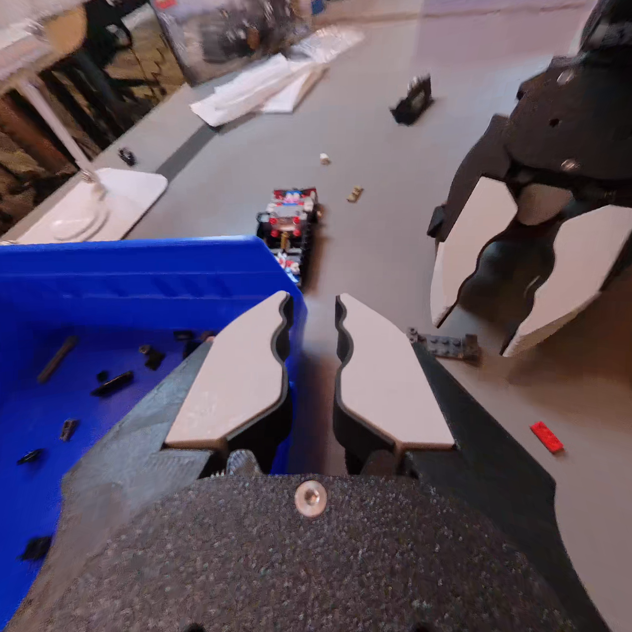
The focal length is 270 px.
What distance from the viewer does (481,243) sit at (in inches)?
6.17

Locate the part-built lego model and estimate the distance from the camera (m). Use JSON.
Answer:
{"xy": [290, 222], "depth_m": 0.273}

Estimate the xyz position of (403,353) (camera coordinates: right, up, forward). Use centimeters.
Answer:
(2.9, -1.3, 8.9)

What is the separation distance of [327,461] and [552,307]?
165 mm

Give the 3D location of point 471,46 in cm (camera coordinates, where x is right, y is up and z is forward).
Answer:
(23.5, 40.7, 40.0)

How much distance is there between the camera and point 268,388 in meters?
0.075

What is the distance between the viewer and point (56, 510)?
7.69 inches

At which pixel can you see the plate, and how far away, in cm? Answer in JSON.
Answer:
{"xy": [444, 343], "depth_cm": 20.3}

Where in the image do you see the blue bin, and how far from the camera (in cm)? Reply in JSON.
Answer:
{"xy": [137, 273], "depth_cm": 18.7}

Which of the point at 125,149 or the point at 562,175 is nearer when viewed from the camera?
the point at 562,175

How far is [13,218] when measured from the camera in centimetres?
176.6

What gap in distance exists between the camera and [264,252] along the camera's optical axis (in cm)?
15.6

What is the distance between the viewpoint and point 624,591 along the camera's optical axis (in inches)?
5.20

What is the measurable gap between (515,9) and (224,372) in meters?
0.707

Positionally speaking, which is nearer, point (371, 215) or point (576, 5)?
point (371, 215)

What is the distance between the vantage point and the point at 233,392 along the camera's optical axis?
74 mm

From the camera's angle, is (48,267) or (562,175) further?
(48,267)

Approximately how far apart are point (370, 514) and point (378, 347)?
52 mm

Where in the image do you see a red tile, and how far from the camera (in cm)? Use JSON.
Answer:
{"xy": [546, 441], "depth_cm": 16.2}

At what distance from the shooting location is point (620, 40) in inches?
4.38

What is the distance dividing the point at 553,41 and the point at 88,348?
0.695 m
